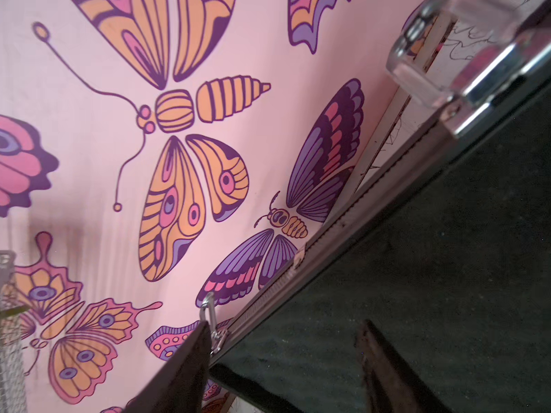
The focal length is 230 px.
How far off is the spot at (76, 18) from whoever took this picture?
Approximately 16.3 centimeters

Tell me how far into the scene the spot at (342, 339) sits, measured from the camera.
Approximately 14.7 centimeters

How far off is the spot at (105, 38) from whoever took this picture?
Approximately 17.4 centimeters

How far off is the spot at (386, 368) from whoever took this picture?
Approximately 7.1 centimeters

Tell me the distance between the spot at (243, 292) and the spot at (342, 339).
Approximately 28.4 centimeters

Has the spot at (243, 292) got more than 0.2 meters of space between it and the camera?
Yes

